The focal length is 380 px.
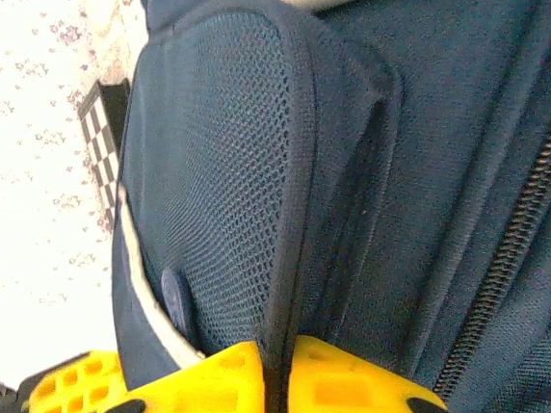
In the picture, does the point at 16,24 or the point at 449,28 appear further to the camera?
the point at 16,24

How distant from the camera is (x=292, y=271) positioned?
8.0cm

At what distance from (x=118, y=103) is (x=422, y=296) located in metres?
0.54

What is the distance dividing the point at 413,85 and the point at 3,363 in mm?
815

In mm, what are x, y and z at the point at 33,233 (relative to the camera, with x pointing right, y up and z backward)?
(-430, -48, -657)

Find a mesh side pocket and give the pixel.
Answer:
(223, 176)

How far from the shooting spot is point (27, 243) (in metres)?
0.65

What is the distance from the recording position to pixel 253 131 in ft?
0.29

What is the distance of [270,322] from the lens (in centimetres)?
8.3

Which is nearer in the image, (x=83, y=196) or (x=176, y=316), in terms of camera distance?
(x=176, y=316)

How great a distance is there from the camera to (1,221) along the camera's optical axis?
62.6 cm

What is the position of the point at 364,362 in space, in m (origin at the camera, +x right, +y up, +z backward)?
(0.018, -0.032, -0.075)

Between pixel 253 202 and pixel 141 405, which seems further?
pixel 253 202

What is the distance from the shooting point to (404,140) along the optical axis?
101mm

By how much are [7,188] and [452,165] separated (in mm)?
726

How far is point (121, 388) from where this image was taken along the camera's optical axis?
19.8 centimetres

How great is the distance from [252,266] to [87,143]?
2.232 ft

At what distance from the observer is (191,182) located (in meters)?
0.11
